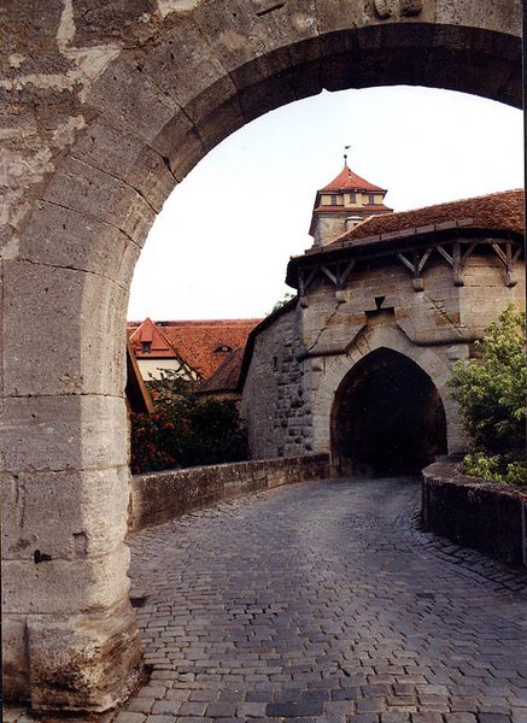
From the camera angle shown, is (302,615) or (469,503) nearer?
(302,615)

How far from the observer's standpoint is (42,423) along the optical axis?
2.53 m

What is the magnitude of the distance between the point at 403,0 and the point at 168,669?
3.28 metres

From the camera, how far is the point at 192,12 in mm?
2615

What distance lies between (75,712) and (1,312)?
1709mm

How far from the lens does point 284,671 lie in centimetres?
273

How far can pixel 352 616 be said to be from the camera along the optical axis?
3.53 m

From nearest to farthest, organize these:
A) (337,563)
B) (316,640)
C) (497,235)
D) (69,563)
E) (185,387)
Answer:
(69,563) → (316,640) → (337,563) → (497,235) → (185,387)

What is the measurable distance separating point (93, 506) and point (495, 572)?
3264 mm

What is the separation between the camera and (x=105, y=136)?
2607 mm

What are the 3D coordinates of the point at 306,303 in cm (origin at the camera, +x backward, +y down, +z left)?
(-1402, -141, -105)

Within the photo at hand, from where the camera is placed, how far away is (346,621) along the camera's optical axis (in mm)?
3434

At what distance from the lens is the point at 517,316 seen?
1018 centimetres

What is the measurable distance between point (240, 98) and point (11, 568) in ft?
7.76

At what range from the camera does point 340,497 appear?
9.56 meters

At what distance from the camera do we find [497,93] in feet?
9.48

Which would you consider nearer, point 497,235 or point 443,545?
point 443,545

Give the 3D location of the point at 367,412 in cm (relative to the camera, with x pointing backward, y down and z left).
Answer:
(-1544, 136, -276)

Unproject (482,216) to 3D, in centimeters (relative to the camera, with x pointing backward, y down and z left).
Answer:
(-1303, -326, -492)

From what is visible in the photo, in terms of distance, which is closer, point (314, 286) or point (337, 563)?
point (337, 563)

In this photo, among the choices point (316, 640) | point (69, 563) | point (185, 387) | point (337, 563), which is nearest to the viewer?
point (69, 563)

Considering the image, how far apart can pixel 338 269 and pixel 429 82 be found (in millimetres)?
10706

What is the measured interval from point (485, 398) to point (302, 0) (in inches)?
249
